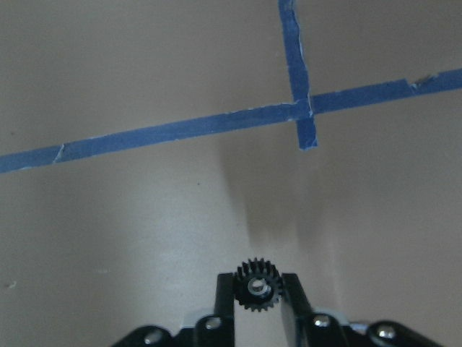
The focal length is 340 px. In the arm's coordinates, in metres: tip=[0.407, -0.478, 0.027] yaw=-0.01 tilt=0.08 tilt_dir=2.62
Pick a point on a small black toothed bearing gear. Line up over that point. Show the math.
Small black toothed bearing gear: pixel (258, 287)
Spot straight below the gripper: (257, 294)
Offset right in the picture ≈ 0.000 m
Offset up in the picture ≈ 0.009 m
Picture right, in the arm's axes = (cos(yaw), sin(yaw)) = (cos(-0.01), sin(-0.01)) = (1.000, -0.010)
Picture up, in the arm's axes = (-sin(yaw), cos(yaw)) = (0.010, 1.000)
Move = offset right × picture right + offset up × picture up = 0.000 × (1.000, -0.010) + 0.009 × (0.010, 1.000) = (0.000, 0.009) m
Target = tip + move = (0.407, -0.478) + (0.000, 0.009) = (0.407, -0.469) m
Distance to move = √(0.000² + 0.009²) = 0.009 m
Lined up before moving (within 0.02 m)? 0.009 < 0.02, so yes
